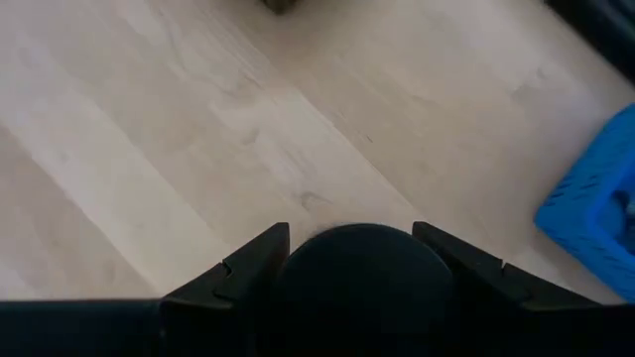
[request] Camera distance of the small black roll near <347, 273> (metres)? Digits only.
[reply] 0.071
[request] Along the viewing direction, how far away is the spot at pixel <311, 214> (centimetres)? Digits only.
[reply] 18.9
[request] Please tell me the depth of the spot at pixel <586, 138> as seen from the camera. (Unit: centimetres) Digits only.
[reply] 19.9
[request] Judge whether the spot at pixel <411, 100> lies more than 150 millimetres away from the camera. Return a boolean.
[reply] true
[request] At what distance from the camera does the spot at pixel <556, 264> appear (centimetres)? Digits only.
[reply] 18.9
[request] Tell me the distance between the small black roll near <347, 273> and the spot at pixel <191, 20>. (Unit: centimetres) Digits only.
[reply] 20.0
